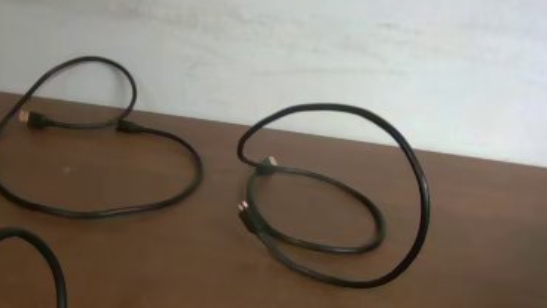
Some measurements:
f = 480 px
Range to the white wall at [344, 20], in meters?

0.579m.

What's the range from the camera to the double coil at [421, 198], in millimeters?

526mm.

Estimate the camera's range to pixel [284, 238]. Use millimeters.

417mm.

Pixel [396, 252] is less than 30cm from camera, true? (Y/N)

N.

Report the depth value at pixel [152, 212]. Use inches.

16.5in.

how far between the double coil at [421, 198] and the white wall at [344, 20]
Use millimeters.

222mm.

